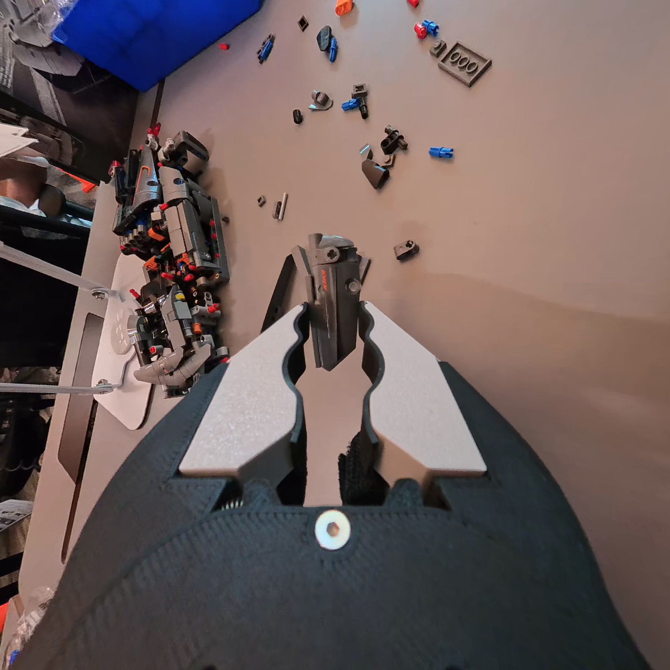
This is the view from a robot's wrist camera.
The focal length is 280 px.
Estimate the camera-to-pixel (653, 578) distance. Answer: Around 11.7cm
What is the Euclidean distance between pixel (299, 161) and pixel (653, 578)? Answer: Around 33.3cm
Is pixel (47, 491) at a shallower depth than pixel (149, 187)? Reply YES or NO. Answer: NO
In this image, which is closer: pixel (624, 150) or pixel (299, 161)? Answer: Pixel (624, 150)
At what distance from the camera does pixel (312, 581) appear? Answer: Around 4.3cm
